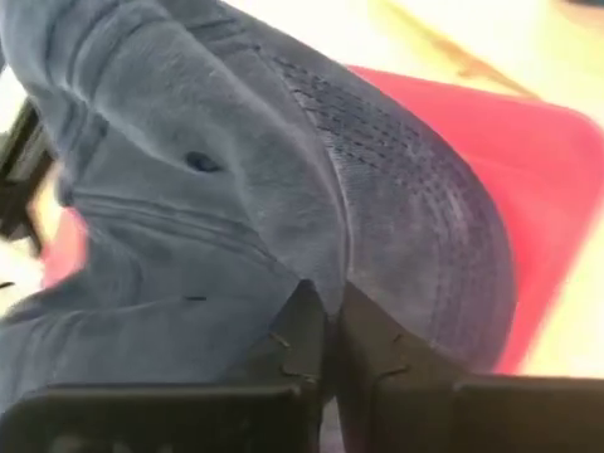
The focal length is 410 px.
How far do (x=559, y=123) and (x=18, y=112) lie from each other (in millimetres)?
451

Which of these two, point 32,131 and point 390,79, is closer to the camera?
point 390,79

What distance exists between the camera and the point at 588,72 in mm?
172

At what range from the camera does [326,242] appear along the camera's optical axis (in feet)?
0.343

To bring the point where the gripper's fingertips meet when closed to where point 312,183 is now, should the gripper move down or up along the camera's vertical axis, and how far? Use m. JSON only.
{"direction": "up", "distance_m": 0.030}

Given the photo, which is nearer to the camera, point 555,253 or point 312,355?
point 312,355

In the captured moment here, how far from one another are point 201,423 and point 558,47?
8.21 inches

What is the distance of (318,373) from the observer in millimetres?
61

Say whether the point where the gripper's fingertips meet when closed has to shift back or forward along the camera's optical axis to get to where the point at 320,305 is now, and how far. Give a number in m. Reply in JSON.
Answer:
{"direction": "back", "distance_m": 0.023}

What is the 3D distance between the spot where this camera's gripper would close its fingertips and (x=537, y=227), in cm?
11.6

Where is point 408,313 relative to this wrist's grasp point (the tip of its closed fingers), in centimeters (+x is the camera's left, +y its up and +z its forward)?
(-2.6, -0.7, 1.4)

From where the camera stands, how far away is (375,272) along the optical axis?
0.120 meters

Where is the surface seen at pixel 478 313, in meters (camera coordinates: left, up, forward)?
(-0.057, -0.028, 0.132)

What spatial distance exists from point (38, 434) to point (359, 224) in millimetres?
95

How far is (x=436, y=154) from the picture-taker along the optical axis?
0.126m

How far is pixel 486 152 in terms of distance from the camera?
18.6cm

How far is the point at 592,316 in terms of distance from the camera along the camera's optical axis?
0.165 metres

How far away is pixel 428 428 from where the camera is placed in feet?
0.152

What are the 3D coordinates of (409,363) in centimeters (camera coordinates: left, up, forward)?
(-1.7, -2.1, 6.3)

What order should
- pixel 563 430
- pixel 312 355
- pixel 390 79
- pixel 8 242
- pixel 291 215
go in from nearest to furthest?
pixel 563 430 < pixel 312 355 < pixel 291 215 < pixel 390 79 < pixel 8 242

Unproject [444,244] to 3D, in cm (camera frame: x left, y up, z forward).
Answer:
(-4.4, -0.6, 12.7)

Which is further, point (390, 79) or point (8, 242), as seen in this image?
point (8, 242)

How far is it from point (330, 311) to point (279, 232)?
0.028 meters

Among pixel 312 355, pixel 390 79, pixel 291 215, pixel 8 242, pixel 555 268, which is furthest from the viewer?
pixel 8 242

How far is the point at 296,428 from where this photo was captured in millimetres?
34

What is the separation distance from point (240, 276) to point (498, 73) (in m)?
0.154
